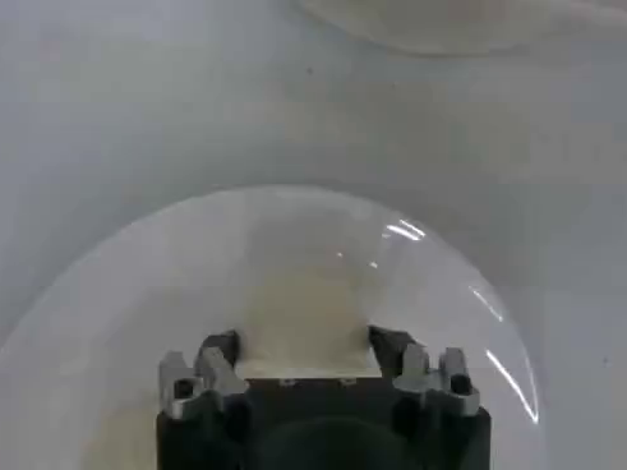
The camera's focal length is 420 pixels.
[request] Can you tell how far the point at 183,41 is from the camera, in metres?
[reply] Roughly 0.226 metres.
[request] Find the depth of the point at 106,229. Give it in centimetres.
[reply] Roughly 21.7 centimetres.
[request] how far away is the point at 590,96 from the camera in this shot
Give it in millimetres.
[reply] Roughly 275 millimetres.
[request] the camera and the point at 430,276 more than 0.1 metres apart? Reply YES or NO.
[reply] YES.
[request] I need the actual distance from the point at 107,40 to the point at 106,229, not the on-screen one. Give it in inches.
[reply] Roughly 4.0 inches.
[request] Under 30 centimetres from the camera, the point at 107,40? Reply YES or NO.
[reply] YES.
